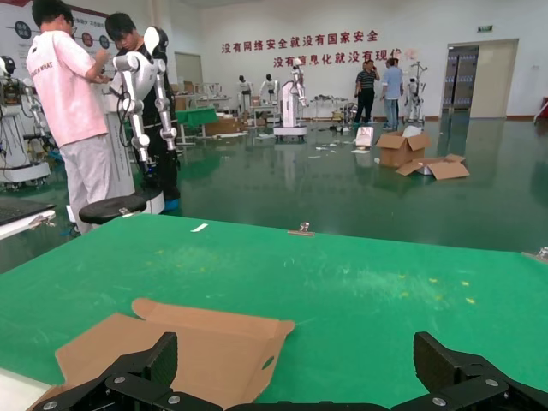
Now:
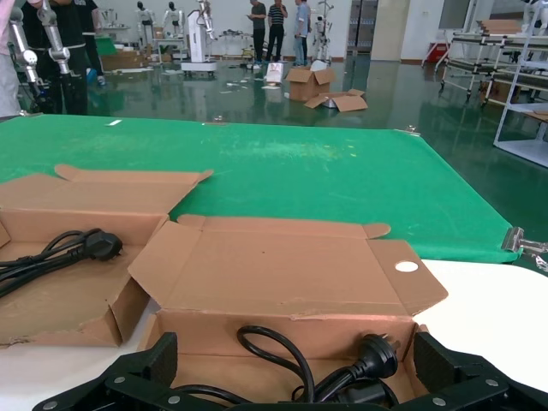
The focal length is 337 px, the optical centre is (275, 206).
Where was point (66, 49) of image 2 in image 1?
[174, 129]
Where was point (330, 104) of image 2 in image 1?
[426, 171]
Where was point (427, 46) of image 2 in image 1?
[540, 101]
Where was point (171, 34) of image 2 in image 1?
[266, 102]
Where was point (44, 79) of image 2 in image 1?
[153, 156]
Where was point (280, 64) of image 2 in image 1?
[370, 128]
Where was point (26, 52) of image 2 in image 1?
[141, 137]
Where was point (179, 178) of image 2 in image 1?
[255, 329]
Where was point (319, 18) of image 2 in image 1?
[412, 80]
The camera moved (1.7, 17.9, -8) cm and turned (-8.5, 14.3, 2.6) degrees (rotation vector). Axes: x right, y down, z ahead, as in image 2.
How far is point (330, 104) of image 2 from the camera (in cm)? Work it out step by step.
Same point in image 1: (426, 171)
Lens distortion: small
Without the rotation = (426, 171) rotated by (8.5, -14.3, -2.6) degrees = (333, 119)
Parallax in y = 119 - 104 = 15 px
Pixels from centre = 119 - 206 = -87 px
Depth = (focal length * move down - pixels from centre * move ahead) / parallax = (337 * 17.9 - (-87) * (-8)) / 15 = (6032.3 - 696) / 15 = 5336.3 / 15 = 355.8 cm
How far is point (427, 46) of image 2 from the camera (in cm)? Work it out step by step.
Same point in image 1: (540, 101)
Lens distortion: small
Without the rotation = (540, 101) rotated by (8.5, -14.3, -2.6) degrees = (429, 54)
Parallax in y = 54 - 46 = 8 px, too small to triangulate
Depth by eye ≈ 590.7 cm
